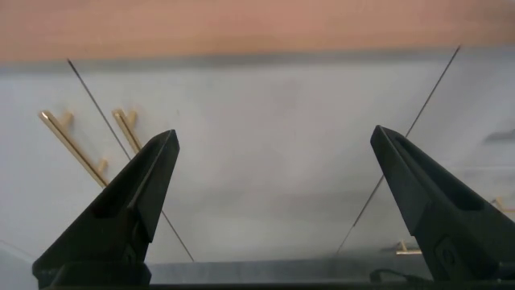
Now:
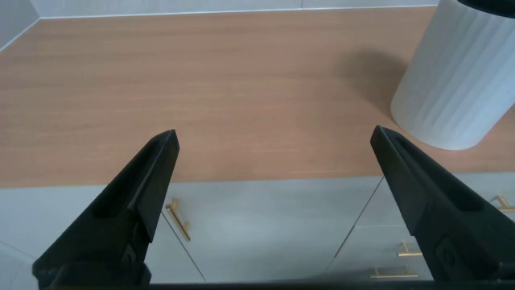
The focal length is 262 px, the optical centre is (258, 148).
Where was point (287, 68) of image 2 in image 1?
out of view
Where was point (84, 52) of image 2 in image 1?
out of view
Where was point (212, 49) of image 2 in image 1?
out of view
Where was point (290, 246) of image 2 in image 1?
[300, 214]
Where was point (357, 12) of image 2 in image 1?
out of view
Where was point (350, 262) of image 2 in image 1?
[372, 242]
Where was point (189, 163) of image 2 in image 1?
[144, 19]
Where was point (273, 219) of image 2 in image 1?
[279, 155]
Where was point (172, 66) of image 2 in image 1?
out of view
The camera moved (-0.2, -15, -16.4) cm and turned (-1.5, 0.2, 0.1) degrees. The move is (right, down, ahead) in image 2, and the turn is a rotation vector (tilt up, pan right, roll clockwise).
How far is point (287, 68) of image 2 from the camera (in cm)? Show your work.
In image 1: out of view, so can't triangulate
Depth ≈ 57.3 cm
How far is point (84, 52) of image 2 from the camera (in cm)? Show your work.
In image 1: out of view, so can't triangulate
Depth ≈ 61.7 cm
